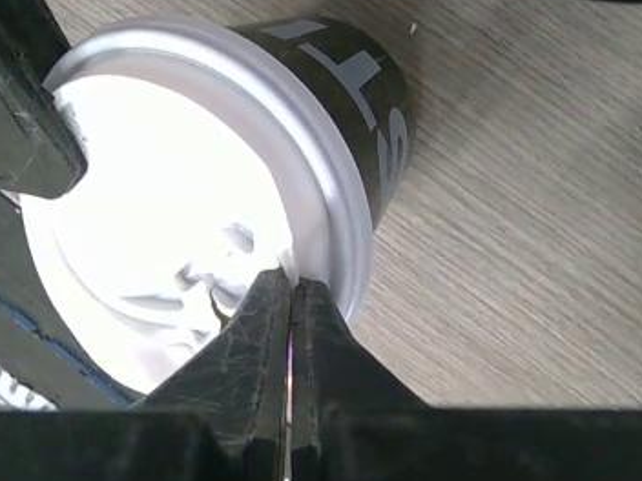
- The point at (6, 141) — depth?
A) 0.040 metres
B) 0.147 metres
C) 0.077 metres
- B
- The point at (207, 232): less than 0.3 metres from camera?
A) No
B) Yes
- B
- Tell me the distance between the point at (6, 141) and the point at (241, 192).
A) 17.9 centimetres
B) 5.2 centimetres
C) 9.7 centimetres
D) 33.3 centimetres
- B
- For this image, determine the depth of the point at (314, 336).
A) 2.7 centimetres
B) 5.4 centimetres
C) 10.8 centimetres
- C
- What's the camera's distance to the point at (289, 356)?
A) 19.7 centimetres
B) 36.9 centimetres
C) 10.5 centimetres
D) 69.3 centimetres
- C
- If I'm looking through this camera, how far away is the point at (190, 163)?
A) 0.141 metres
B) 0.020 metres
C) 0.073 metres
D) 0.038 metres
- A
